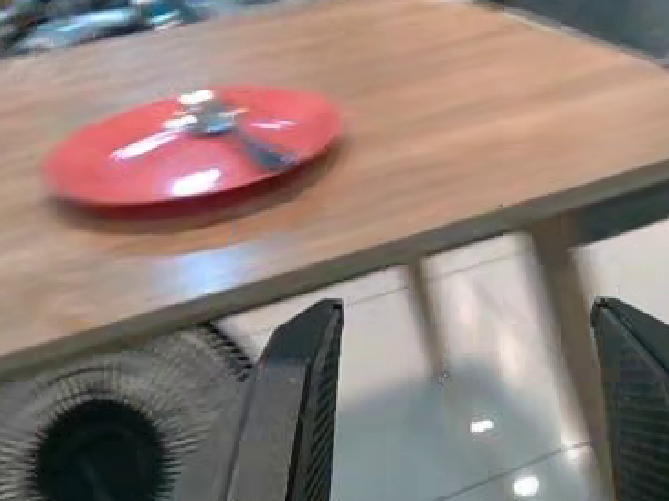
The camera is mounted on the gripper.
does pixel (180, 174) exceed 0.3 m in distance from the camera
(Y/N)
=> Y
